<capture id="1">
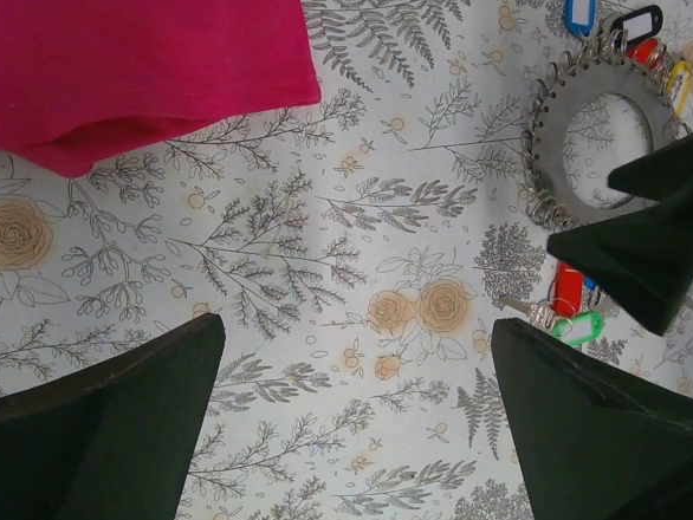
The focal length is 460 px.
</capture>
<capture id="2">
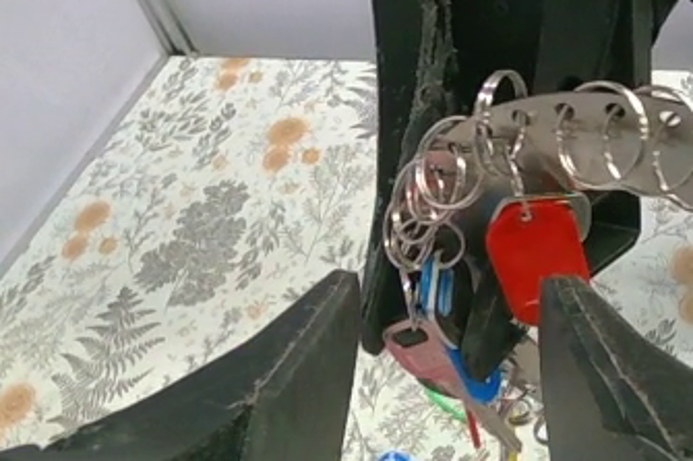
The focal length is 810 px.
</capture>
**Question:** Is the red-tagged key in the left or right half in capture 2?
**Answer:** Right

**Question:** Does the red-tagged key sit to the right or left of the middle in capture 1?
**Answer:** Right

